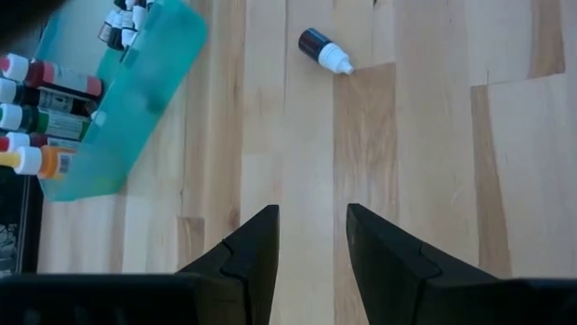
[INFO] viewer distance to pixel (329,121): 22.9 centimetres
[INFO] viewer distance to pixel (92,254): 38.3 centimetres
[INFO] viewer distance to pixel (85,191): 32.8 centimetres
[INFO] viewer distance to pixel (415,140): 19.6 centimetres
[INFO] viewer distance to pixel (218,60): 29.7 centimetres
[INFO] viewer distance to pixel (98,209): 38.6 centimetres
